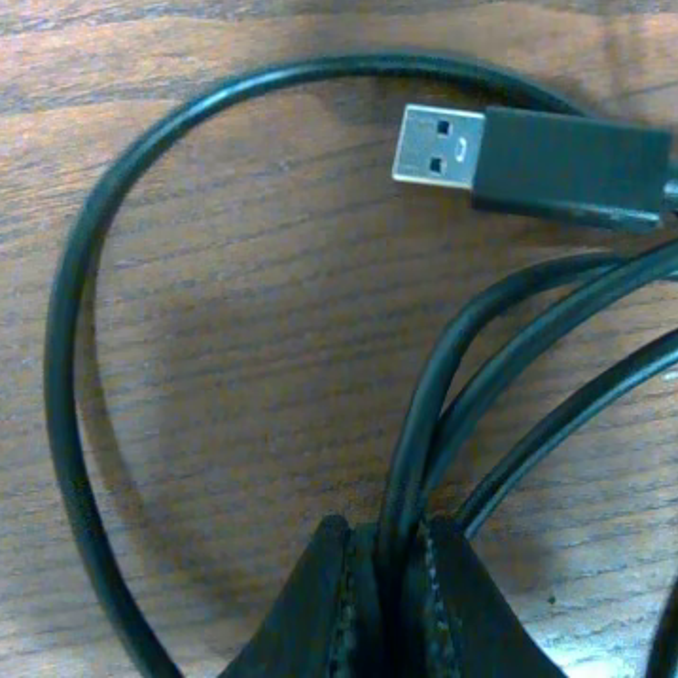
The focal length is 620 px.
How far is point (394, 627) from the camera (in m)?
0.086
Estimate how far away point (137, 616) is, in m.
0.103
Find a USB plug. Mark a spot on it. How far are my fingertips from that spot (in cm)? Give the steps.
Where the fingertips would meet: at (384, 554), depth ~ 9.5 cm
USB plug: at (544, 165), depth ~ 9.6 cm
Forward = object depth - fingertip depth = 9.6 - 9.5 = 0.1 cm
Right of the fingertips ~ 2.5 cm
Down from the fingertips ~ -6.1 cm
Distance = sqrt(forward**2 + right**2 + down**2) = sqrt(0.1**2 + 2.5**2 + (-6.1)**2) = 6.6 cm
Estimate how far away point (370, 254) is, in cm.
10.9
